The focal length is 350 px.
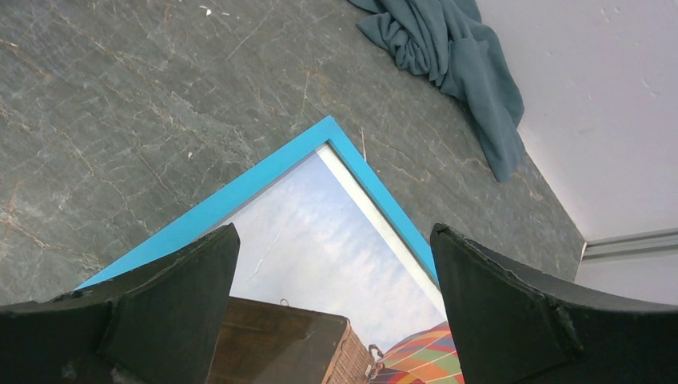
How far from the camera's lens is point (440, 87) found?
0.51 m

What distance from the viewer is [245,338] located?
26.9cm

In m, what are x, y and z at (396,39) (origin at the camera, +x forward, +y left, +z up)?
(0.451, -0.078, 0.201)

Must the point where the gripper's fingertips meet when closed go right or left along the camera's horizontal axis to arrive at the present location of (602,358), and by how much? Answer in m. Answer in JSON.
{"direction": "right", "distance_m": 0.044}

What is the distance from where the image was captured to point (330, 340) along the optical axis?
30.4cm

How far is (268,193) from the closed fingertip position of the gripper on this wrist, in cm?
17.5

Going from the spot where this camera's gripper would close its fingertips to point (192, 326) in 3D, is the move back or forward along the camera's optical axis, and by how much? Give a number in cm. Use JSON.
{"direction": "back", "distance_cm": 4.7}

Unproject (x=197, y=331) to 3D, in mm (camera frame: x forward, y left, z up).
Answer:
(107, 43, -43)

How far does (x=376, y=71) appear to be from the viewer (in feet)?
1.48

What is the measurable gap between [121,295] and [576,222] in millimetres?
716

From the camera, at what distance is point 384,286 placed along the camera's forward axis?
1.149 feet

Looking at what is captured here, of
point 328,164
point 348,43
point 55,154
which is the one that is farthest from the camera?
point 348,43

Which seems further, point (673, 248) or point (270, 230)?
point (673, 248)

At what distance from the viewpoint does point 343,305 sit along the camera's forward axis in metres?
0.32

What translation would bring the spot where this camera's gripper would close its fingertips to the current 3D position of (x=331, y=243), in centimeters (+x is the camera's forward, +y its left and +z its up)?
(18.3, 0.4, -3.2)

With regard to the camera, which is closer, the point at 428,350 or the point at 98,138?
the point at 98,138

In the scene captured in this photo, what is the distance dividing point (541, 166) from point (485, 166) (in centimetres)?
16.4

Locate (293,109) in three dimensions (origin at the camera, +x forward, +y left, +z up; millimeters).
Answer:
(365, 46, 89)

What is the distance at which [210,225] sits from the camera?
268 mm

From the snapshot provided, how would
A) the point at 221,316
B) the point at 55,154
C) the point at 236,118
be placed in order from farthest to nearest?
the point at 236,118
the point at 55,154
the point at 221,316

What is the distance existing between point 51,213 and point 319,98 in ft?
0.86

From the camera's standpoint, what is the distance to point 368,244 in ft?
1.16

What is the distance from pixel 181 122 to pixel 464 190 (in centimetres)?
35.8

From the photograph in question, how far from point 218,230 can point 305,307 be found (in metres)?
0.19

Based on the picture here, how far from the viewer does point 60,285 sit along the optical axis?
8.93 inches

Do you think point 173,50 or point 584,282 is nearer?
point 173,50

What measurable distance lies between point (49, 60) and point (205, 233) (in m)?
0.18
